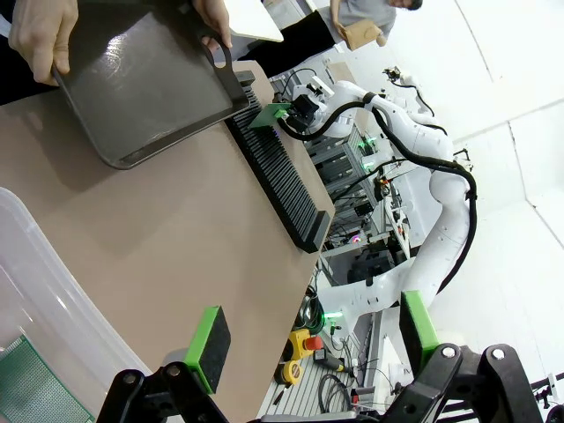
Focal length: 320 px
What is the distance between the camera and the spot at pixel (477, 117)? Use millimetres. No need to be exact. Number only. 3543
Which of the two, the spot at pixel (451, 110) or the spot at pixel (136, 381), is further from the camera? spot at pixel (451, 110)
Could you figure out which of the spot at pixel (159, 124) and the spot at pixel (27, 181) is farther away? spot at pixel (159, 124)
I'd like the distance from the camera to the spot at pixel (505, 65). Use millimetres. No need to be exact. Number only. 3057
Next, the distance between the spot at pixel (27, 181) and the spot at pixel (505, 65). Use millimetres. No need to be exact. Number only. 4611
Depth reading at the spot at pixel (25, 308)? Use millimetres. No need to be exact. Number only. 244
